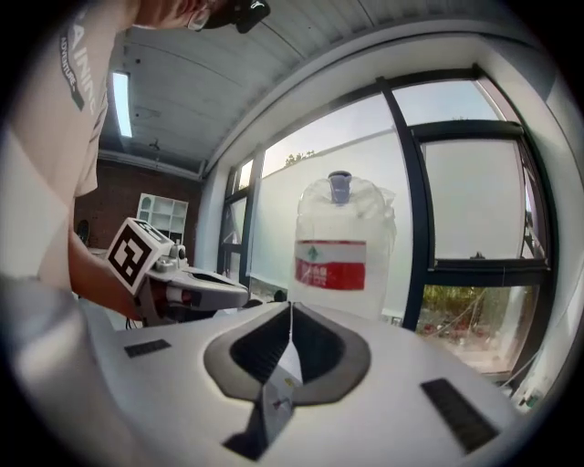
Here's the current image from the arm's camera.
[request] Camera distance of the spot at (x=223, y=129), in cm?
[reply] The spot at (x=223, y=129) sits about 180.9 centimeters away.
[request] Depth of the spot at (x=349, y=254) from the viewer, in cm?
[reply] 25.5 centimeters, roughly.
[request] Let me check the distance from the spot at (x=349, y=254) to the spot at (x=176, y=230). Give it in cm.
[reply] Looks like 337.8 centimeters.
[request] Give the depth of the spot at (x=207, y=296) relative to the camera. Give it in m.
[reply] Maybe 0.140 meters.
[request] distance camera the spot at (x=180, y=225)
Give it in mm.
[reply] Roughly 2467 millimeters from the viewpoint.
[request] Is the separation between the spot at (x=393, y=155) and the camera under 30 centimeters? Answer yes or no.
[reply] No
